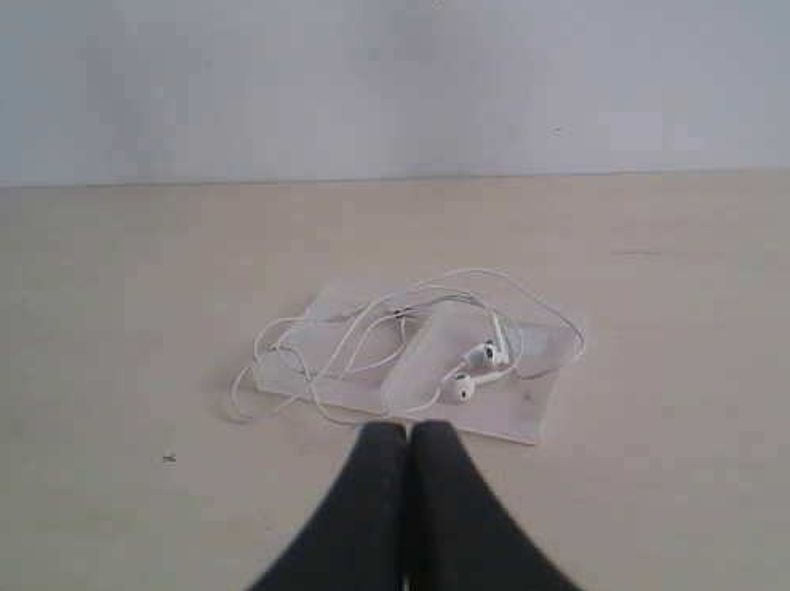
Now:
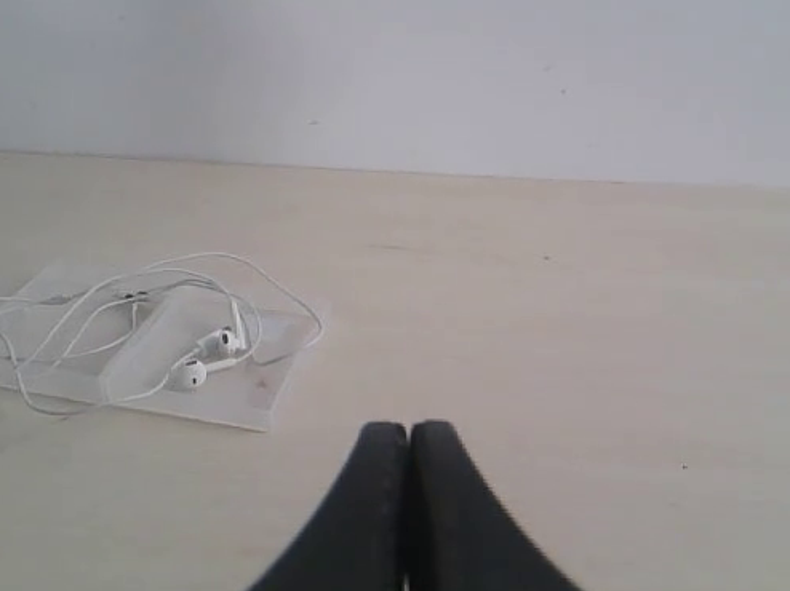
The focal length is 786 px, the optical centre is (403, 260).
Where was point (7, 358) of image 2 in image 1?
[301, 372]
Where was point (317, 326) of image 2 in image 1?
[578, 339]
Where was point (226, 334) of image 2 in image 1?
[489, 348]
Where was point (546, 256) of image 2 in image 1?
out of view
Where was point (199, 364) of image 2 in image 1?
[467, 378]
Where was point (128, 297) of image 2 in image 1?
[396, 313]
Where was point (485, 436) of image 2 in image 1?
[773, 457]
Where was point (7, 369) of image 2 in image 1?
[302, 382]
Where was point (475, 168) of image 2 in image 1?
[738, 162]
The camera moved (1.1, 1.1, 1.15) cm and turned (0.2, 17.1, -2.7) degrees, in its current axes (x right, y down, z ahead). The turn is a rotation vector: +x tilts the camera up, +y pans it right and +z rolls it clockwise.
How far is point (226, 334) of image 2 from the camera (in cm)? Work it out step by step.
Same point in image 1: (489, 348)
Lens distortion: small
Without the rotation = (489, 348) rotated by (-0.2, -17.1, 2.7) degrees = (248, 350)
Shift in x = 248 - 226 = 22 px
Pixels from centre = 248 - 403 = -155 px
Depth = (focal length × move right - pixels from centre × move ahead) / shift = (786 × 1.1 - (-155) × 1.15) / 22 = (864.6 - (-178.25)) / 22 = 1042.85 / 22 = 47.4 cm
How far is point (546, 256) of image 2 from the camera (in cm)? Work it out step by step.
Same point in image 1: out of view, so can't triangulate
Depth by eye ≈ 57.9 cm
